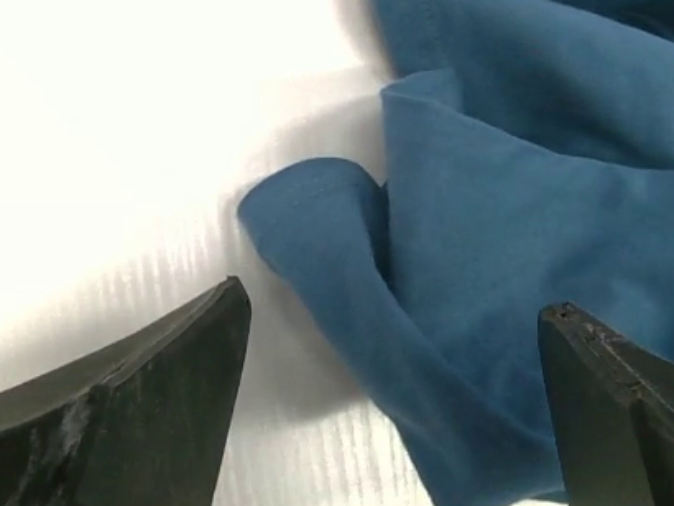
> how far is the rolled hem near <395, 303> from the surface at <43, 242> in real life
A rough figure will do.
~10 centimeters.
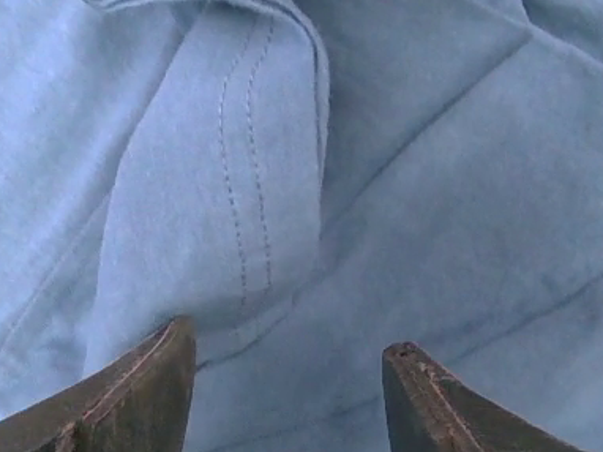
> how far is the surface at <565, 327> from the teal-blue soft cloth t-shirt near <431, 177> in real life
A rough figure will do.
~6 centimeters.
